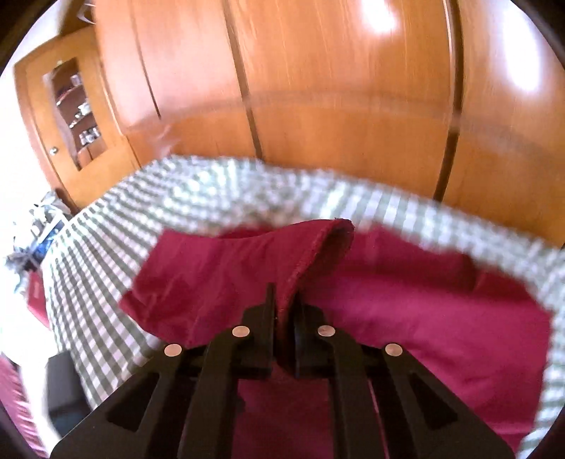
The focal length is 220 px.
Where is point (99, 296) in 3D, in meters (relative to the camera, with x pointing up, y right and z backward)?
(-0.103, -0.321, -0.270)

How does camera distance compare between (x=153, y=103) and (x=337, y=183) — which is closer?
(x=337, y=183)

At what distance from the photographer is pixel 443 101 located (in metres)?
0.22

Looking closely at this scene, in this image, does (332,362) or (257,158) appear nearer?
(332,362)

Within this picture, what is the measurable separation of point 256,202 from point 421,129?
0.991 ft

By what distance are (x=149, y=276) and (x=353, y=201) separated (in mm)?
297

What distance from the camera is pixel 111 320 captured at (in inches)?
9.11

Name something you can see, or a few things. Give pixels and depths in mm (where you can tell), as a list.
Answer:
- checked cloth (212,191): 408 mm
- glass door (71,117)
- garment (424,300): 162 mm
- dark box (62,381)

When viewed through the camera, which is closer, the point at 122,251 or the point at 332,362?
the point at 332,362

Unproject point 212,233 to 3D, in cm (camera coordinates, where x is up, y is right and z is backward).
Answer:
(0.5, -10.9, -32.4)

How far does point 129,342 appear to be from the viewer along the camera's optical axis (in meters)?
0.21

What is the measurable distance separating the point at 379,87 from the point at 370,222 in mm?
221

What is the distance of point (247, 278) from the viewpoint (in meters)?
0.21

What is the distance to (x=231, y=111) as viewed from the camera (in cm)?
43.5

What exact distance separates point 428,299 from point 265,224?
232mm

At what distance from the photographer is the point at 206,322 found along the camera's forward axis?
18.3 cm

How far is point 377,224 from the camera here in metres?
0.27

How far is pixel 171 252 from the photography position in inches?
10.07
